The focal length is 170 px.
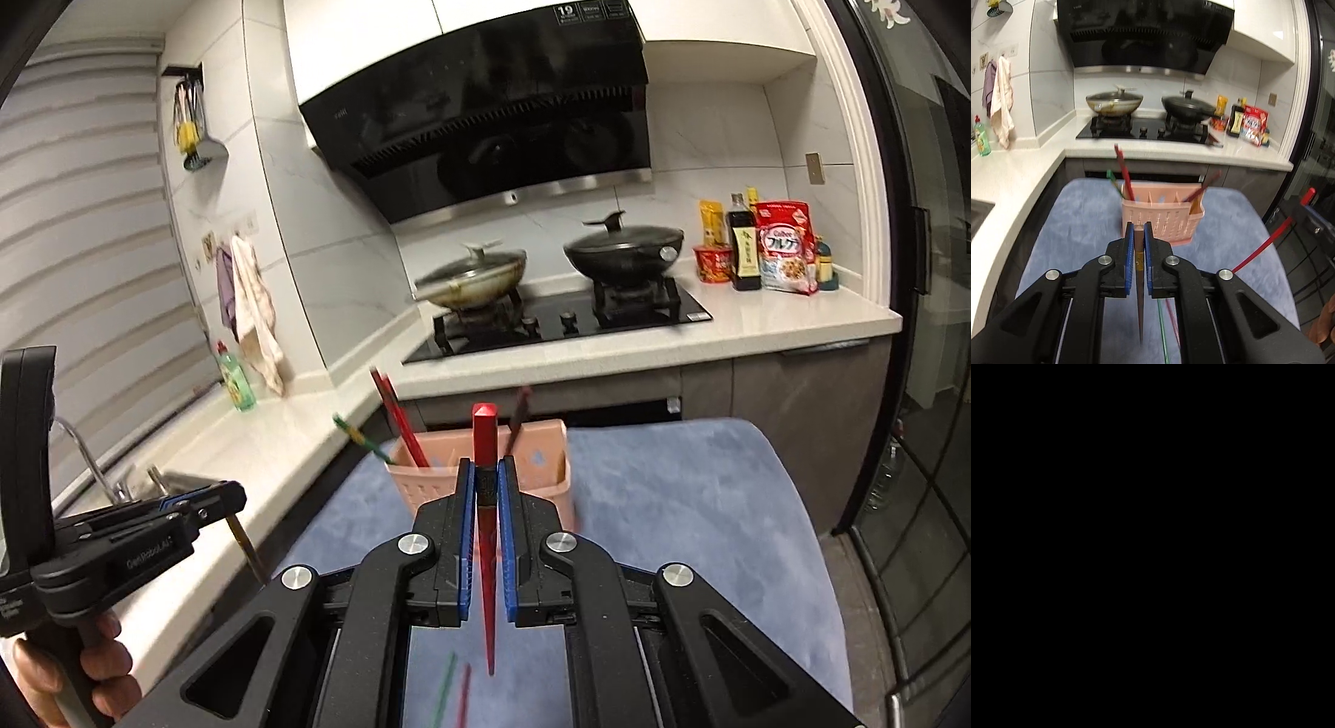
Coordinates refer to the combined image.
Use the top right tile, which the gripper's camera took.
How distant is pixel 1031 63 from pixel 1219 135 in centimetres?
111.8

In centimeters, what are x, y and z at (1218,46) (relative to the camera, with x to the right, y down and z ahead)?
(40.0, -78.3, 71.9)

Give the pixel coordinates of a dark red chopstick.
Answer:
(1173, 325)

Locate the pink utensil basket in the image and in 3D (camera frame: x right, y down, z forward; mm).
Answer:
[1161, 221], at (18, 83, 357)

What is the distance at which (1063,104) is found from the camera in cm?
88.7

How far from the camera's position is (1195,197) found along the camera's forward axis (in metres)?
0.334

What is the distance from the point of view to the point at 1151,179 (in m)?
0.826

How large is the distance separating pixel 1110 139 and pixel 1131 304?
685 millimetres

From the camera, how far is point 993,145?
596 mm

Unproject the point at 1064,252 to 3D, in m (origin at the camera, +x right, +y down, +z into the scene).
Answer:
(-0.211, 0.171, 0.350)

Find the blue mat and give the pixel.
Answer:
(1082, 224)

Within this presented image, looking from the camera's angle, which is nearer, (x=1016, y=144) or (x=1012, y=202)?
(x=1012, y=202)

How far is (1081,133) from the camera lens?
2.622ft

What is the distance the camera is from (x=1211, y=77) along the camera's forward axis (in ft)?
3.463

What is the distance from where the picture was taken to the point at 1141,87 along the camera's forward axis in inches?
42.36

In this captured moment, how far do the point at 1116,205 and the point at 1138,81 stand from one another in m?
0.937

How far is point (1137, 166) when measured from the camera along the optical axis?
77.0 centimetres

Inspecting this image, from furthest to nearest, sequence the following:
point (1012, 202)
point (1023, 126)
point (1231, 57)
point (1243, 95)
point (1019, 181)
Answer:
point (1243, 95) → point (1231, 57) → point (1023, 126) → point (1019, 181) → point (1012, 202)

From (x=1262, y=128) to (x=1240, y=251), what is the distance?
902 millimetres

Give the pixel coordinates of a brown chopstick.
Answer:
[1140,294]

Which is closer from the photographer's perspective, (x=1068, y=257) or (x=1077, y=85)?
(x=1068, y=257)
